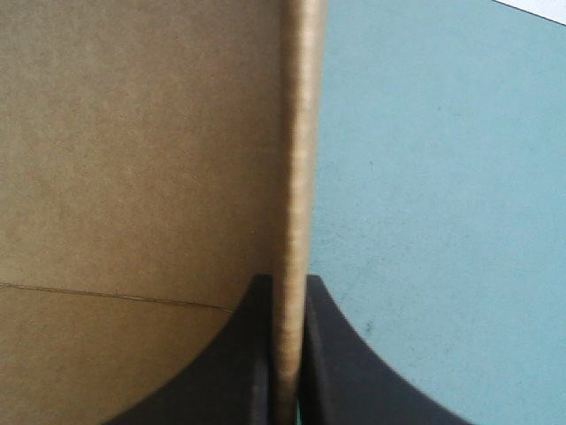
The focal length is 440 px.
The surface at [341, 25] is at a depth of 43.3 cm.
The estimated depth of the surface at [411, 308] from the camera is 37.5 cm.
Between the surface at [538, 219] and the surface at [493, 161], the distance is 6.5 cm.
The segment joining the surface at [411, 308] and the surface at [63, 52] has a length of 32.5 cm.
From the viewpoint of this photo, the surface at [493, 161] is 41.1 cm away.
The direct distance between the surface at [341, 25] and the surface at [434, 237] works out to 22.3 cm.
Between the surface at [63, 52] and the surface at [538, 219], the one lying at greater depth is the surface at [538, 219].
